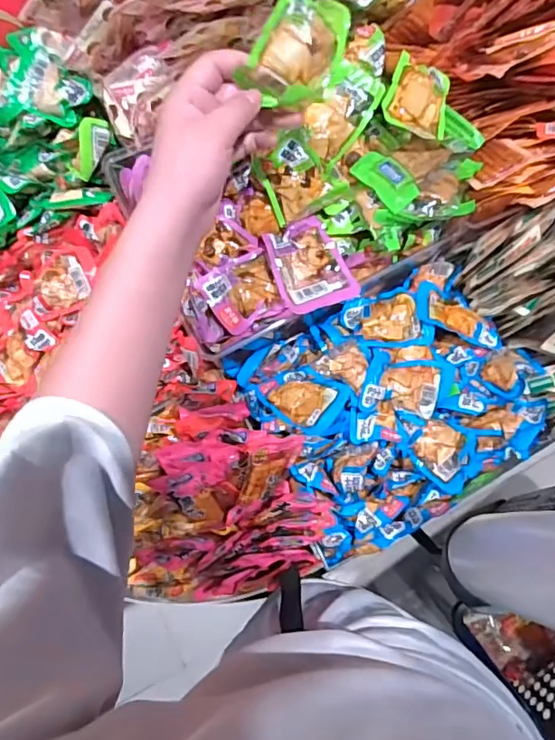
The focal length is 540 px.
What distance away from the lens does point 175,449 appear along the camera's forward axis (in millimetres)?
561

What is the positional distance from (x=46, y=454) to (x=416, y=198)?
0.380m

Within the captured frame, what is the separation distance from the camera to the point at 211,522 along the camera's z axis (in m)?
0.597

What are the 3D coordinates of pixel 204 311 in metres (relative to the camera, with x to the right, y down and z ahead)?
(-0.072, -0.058, 0.531)

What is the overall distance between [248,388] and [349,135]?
0.283 m

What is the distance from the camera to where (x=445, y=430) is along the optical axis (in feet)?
1.908

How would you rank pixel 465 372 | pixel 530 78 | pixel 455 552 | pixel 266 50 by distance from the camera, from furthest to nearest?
1. pixel 465 372
2. pixel 455 552
3. pixel 530 78
4. pixel 266 50

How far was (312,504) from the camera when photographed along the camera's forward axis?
56.9 cm

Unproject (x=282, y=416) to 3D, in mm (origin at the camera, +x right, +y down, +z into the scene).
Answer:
(5, 51, 591)

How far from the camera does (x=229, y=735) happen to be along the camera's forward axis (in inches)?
10.07

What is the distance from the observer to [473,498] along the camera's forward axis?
1.508 metres

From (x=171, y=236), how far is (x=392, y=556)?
1327 mm

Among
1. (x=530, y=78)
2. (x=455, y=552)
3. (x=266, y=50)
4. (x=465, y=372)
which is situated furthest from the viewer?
(x=465, y=372)

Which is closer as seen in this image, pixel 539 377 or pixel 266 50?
pixel 266 50

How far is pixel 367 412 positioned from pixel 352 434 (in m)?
0.030

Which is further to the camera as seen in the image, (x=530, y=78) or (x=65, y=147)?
(x=65, y=147)

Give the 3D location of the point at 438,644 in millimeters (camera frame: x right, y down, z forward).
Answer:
(150, 255, 498)

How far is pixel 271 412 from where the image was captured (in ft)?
1.986

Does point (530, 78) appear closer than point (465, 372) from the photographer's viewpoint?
Yes

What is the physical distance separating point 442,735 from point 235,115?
0.433m

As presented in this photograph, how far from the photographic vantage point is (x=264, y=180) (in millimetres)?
519

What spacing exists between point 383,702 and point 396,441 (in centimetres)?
27.3

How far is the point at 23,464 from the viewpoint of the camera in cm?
31.2
